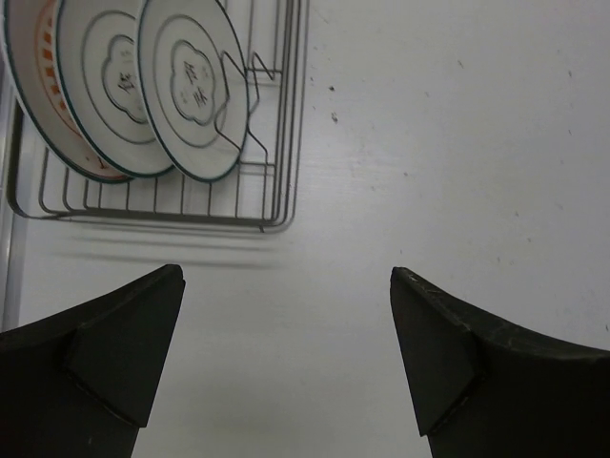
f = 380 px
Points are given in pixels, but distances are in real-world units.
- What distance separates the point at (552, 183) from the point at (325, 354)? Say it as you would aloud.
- Three hundred forty-eight millimetres.
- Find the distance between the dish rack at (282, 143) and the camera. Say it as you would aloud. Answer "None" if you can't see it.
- Four hundred forty-five millimetres.
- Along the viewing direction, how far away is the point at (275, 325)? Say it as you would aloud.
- Four hundred twenty-nine millimetres.
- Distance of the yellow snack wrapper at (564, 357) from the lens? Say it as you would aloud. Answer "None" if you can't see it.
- None
